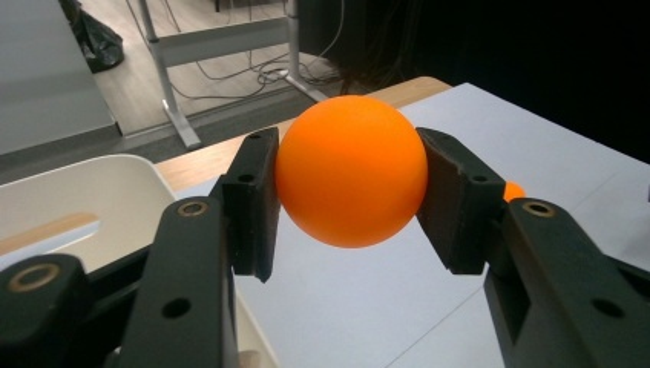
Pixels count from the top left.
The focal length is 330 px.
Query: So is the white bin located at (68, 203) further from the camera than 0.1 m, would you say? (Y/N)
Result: Y
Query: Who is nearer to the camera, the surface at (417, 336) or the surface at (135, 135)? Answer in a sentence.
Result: From the camera's viewpoint, the closer of the surface at (417, 336) and the surface at (135, 135) is the surface at (417, 336).
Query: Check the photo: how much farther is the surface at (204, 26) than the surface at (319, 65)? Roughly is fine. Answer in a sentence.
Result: The difference in camera distance, the surface at (204, 26) minus the surface at (319, 65), is 0.5 m.
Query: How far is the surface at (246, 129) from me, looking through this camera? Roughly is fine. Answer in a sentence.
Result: From where the picture was taken, the surface at (246, 129) is about 1.8 m away.
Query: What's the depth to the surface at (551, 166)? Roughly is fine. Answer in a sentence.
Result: The estimated depth of the surface at (551, 166) from the camera is 0.5 m.
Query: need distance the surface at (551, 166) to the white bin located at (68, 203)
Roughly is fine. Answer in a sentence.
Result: A straight line from the surface at (551, 166) to the white bin located at (68, 203) would be 0.6 m long.
